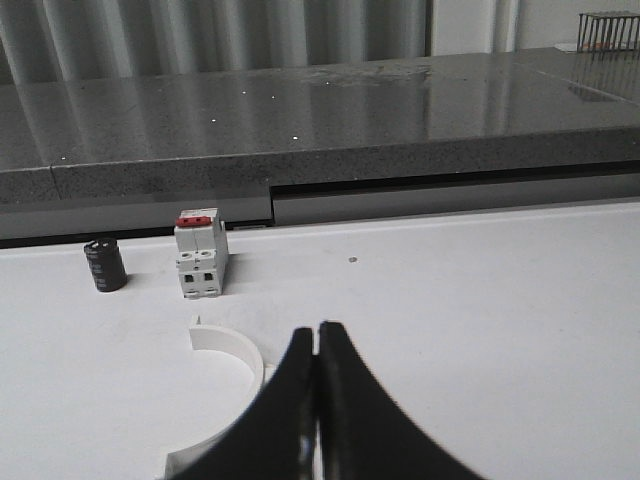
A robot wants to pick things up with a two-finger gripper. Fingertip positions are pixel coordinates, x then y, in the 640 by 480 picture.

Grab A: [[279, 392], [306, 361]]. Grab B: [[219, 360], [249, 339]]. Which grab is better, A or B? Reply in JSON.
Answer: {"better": "B", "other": "misses"}

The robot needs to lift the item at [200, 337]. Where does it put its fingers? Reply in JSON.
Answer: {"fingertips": [[222, 365], [253, 338]]}

